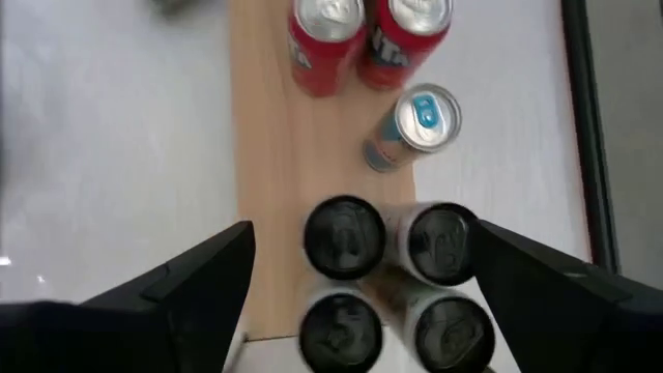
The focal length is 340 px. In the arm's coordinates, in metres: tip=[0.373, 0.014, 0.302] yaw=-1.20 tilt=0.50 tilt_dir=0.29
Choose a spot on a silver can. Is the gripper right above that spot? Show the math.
Silver can: pixel (418, 128)
Spot straight below the gripper: (338, 240)
Offset right in the picture: about 0.060 m
Offset up in the picture: about 0.080 m
Picture right, in the arm's axes = (cos(yaw), sin(yaw)) = (cos(-1.20), sin(-1.20)) = (0.362, -0.932)
Picture up, in the arm's axes = (-sin(yaw), cos(yaw)) = (0.932, 0.362)
Move = offset right * picture right + offset up * picture up = 0.060 * (0.362, -0.932) + 0.080 * (0.932, 0.362) = (0.096, -0.027) m
Goal = tip + move = (0.373, 0.014) + (0.096, -0.027) = (0.469, -0.013) m
Length of the move = sqrt(0.096^2 + (-0.027)^2) = 0.100 m
Lined up (within 0.02 m)? 0.100 >= 0.02, so no
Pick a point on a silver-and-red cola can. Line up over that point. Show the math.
Silver-and-red cola can: pixel (412, 21)
Spot straight below the gripper: (338, 240)
Offset right in the picture: about 0.060 m
Offset up in the picture: about 0.168 m
Picture right, in the arm's axes = (cos(yaw), sin(yaw)) = (cos(-1.20), sin(-1.20)) = (0.362, -0.932)
Picture up, in the arm's axes = (-sin(yaw), cos(yaw)) = (0.932, 0.362)
Move = offset right * picture right + offset up * picture up = 0.060 * (0.362, -0.932) + 0.168 * (0.932, 0.362) = (0.178, 0.005) m
Goal = tip + move = (0.373, 0.014) + (0.178, 0.005) = (0.551, 0.019) m
Length of the move = sqrt(0.178^2 + 0.005^2) = 0.178 m
Lined up to begin with (within 0.02 m)? 0.178 >= 0.02, so no
